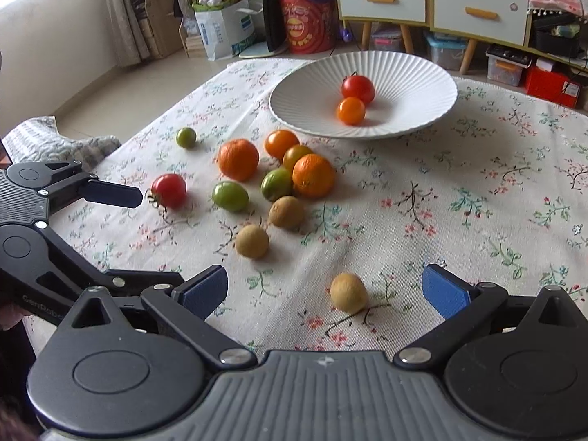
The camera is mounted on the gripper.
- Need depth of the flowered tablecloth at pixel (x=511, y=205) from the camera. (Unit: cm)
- 23.8 centimeters
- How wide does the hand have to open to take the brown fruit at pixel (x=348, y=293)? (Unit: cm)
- 2.5 centimeters
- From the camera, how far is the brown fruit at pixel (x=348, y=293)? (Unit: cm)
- 18.8 centimeters
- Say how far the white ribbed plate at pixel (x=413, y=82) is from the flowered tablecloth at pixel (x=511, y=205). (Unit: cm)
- 19.5 centimeters
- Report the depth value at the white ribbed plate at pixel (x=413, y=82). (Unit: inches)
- 13.7 inches
